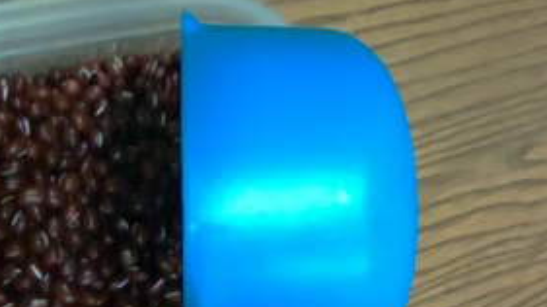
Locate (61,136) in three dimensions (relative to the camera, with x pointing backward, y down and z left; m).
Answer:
(-0.185, -0.005, 0.064)

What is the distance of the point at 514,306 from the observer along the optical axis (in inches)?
13.73

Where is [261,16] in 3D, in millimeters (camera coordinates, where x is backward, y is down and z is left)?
(-276, -60, 6)

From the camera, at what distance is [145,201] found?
198mm

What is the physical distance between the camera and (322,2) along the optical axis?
0.965 feet

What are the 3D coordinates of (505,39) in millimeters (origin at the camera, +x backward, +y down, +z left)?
(-353, -62, -124)

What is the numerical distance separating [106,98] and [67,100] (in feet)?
0.041

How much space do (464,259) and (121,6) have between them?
0.692ft

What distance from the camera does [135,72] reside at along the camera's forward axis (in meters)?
0.203

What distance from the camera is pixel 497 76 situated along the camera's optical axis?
348mm

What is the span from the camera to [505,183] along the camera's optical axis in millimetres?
349

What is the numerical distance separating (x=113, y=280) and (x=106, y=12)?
109 mm

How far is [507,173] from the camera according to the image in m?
0.349

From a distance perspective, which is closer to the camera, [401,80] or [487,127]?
[401,80]

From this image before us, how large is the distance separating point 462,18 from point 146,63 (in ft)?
0.644

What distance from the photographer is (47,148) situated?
182mm

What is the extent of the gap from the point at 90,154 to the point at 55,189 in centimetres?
1.6

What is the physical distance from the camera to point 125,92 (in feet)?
0.654

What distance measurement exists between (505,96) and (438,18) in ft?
0.195
